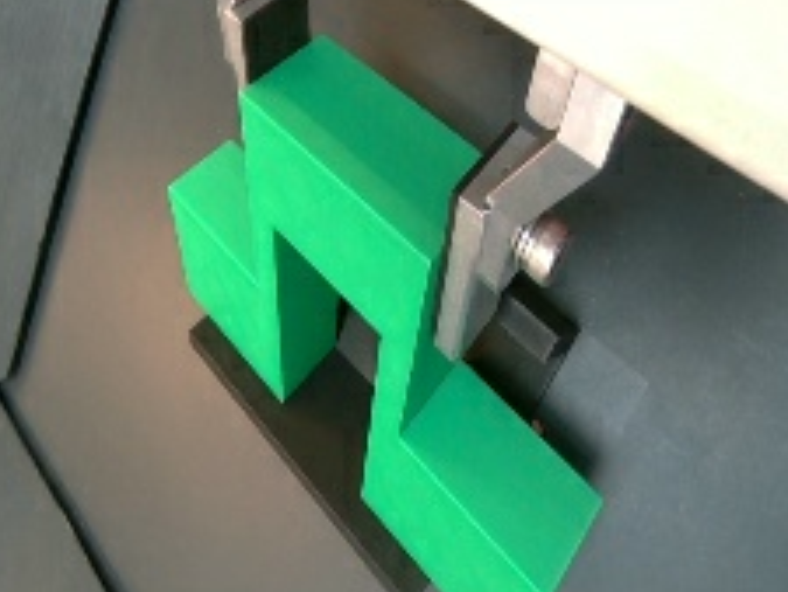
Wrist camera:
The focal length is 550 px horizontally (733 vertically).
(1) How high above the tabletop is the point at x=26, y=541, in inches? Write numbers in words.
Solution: one inch
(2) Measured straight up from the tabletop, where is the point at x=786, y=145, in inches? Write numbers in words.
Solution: five inches
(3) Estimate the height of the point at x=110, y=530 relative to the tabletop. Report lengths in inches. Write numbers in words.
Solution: zero inches
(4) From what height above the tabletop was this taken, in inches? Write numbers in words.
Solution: eight inches
